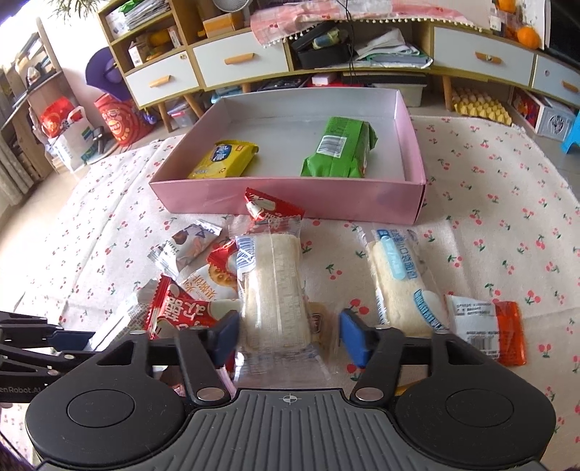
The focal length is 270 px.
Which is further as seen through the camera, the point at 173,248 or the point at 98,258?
the point at 98,258

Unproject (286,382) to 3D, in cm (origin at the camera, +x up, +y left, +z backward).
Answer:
(-6.5, 0.2, -12.1)

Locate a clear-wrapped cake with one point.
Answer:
[272,286]

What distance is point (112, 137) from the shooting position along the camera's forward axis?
130.0 cm

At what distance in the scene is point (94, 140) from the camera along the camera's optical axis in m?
1.31

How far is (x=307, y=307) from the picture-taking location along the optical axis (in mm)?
133

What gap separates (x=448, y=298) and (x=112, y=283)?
294 mm

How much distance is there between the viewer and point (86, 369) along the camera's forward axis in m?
0.05

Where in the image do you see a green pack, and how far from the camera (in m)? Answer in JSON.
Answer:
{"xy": [339, 148], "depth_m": 0.214}

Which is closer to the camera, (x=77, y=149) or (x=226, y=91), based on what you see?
(x=226, y=91)

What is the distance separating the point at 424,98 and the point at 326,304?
1178 mm

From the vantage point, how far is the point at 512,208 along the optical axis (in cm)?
20.0

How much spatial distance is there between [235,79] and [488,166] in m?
1.01

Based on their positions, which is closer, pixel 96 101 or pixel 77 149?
pixel 96 101

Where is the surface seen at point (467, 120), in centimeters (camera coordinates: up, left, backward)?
(18.5, -25.2, -29.4)

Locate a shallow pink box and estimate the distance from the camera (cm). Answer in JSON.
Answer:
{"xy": [290, 197], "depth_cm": 21.8}

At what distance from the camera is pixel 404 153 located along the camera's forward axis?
0.843 ft

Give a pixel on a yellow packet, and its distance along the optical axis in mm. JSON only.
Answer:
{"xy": [223, 159], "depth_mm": 271}

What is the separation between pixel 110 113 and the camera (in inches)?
42.86

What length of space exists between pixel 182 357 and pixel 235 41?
108.7 centimetres

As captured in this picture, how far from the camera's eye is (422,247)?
19.8 centimetres
